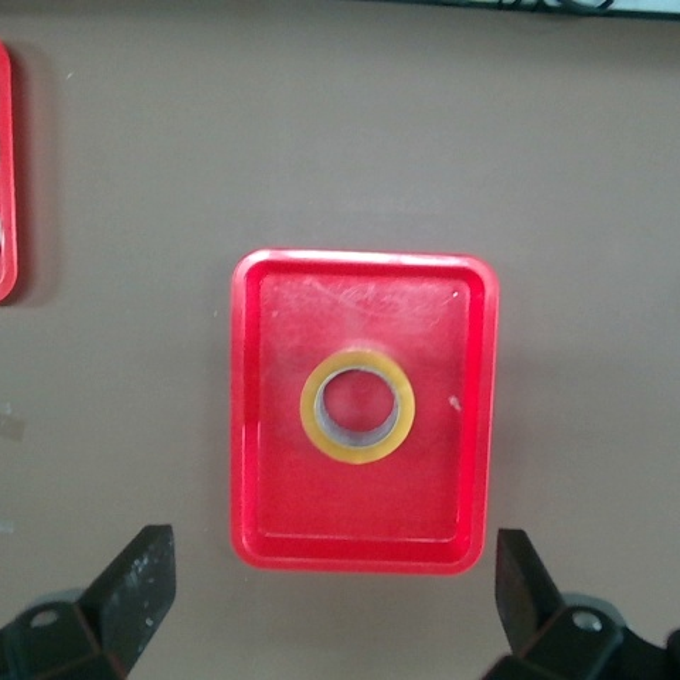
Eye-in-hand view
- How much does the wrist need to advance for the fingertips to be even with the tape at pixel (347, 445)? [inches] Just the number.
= 14.7
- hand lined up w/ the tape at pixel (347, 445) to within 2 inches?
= no
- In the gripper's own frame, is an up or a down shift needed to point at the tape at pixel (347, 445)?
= down
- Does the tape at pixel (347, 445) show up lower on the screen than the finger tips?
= no
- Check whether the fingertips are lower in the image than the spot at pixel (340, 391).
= yes
